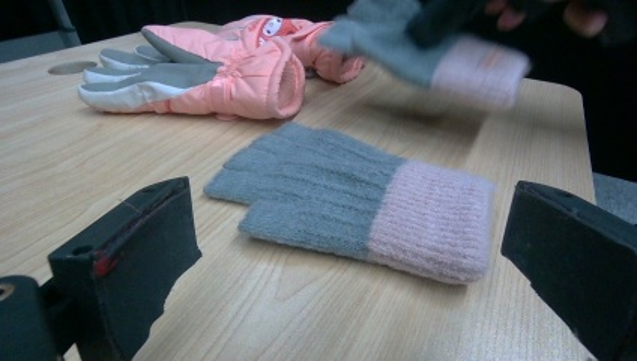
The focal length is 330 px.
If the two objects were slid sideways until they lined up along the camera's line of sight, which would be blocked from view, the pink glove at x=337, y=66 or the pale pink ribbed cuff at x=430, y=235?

the pink glove

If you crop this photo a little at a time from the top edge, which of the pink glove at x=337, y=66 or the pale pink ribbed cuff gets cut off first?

the pink glove

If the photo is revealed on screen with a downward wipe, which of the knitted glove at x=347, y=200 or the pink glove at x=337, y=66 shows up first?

the pink glove

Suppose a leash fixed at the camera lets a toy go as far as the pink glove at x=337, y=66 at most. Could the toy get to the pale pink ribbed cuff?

yes

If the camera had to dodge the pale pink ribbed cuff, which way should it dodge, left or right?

left

